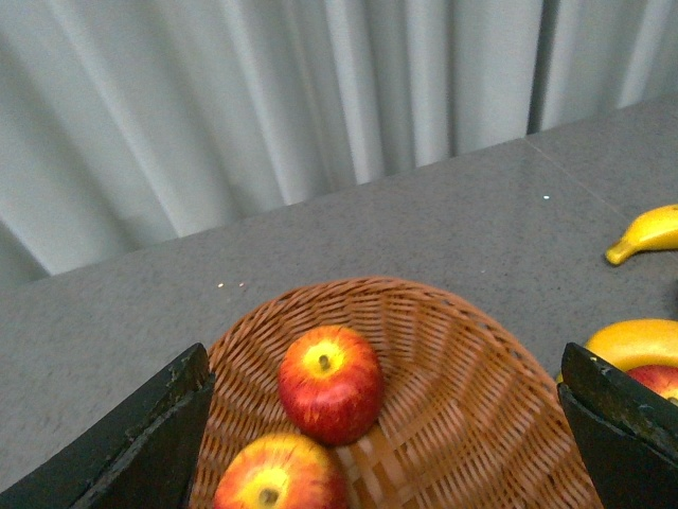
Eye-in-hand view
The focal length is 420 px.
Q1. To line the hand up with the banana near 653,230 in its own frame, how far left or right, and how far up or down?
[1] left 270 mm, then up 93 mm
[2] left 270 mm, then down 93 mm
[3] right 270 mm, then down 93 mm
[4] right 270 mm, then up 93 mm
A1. [3]

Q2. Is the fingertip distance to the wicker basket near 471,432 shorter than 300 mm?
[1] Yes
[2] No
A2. [1]

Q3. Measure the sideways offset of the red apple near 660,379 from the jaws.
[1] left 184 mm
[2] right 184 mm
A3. [2]

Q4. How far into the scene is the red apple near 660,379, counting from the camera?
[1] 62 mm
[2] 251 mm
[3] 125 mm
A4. [2]

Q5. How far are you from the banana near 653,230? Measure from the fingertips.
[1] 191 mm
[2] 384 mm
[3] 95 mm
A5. [2]

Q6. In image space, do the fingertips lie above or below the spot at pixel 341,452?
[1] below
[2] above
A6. [2]

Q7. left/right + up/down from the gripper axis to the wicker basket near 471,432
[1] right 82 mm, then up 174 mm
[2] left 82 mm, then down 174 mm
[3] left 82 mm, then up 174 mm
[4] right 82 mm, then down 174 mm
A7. [4]

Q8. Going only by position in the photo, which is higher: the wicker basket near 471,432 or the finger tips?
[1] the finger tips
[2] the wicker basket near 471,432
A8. [1]

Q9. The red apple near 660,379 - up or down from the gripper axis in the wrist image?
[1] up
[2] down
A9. [2]

